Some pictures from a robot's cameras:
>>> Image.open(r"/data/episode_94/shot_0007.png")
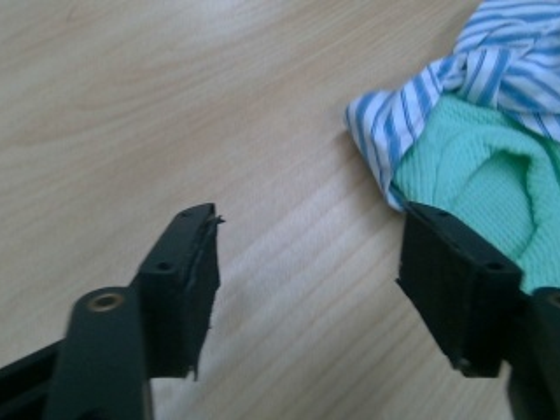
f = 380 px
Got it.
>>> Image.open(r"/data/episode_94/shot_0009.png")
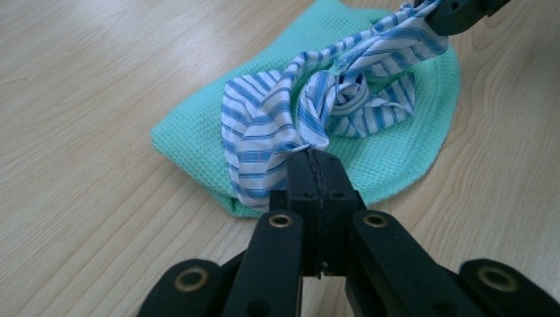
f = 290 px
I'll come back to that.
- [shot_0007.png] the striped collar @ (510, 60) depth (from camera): 159 mm
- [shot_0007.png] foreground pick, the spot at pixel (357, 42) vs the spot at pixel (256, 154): The spot at pixel (256, 154)
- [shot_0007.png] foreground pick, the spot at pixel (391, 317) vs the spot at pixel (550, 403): The spot at pixel (550, 403)
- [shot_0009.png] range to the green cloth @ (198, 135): 149 mm
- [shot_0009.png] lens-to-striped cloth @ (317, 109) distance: 113 mm
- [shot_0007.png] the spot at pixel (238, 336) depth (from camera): 140 mm
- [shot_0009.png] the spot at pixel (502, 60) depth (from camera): 188 mm
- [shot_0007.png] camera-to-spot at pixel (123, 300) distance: 67 mm
